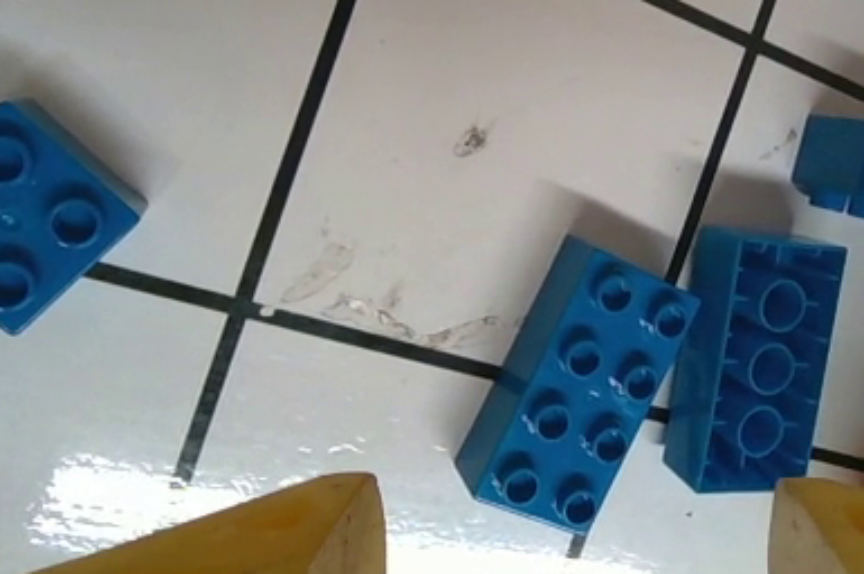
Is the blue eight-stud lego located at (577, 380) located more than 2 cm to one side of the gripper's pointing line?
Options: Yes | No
Yes
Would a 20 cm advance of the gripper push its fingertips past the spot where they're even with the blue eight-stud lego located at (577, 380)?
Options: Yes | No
Yes
